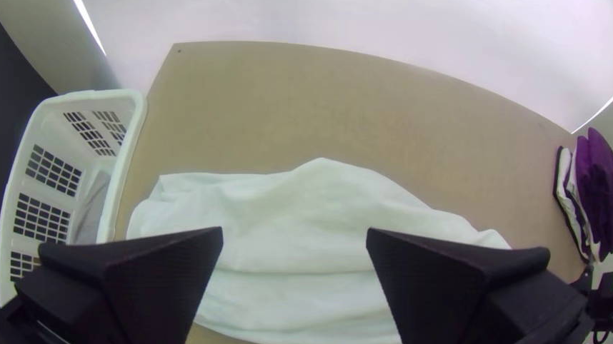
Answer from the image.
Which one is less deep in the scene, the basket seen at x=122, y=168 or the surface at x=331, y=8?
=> The basket seen at x=122, y=168 is closest.
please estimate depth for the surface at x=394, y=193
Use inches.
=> 11.0 inches.
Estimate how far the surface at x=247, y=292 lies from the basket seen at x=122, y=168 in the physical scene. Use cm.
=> I'd say 24.4 centimeters.
